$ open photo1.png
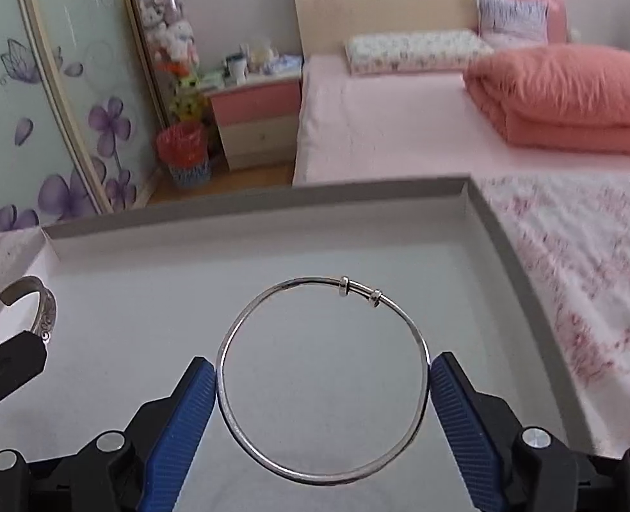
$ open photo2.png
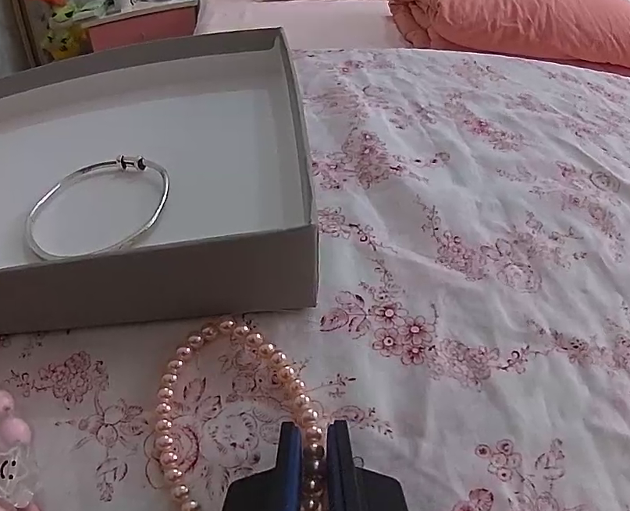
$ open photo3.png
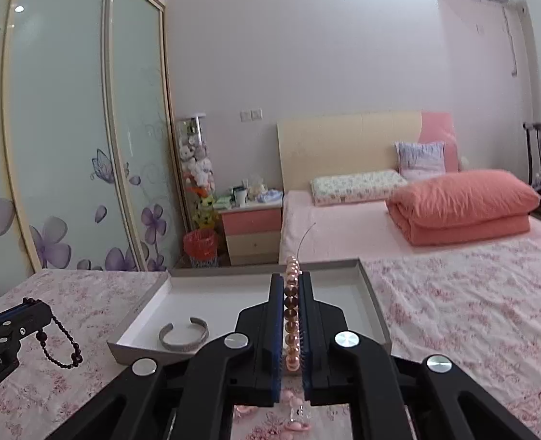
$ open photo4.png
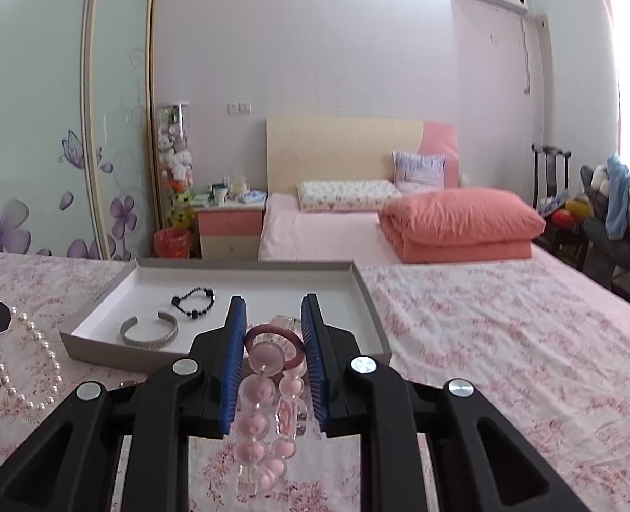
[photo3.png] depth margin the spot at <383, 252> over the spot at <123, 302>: 72.9 centimeters.
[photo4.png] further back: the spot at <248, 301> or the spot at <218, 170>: The spot at <218, 170>.
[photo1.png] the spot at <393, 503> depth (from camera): 12.3 centimeters.
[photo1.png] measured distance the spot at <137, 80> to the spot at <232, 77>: 55.9 centimeters.
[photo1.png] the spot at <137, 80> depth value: 181.2 centimeters.
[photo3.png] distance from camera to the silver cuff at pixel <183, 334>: 36.5 centimeters.
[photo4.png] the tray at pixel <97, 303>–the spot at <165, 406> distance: 34.3 centimeters.
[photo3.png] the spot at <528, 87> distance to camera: 188.7 centimeters.
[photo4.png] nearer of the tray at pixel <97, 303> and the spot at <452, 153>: The tray at pixel <97, 303>.
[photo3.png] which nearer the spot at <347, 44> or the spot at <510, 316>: The spot at <510, 316>.
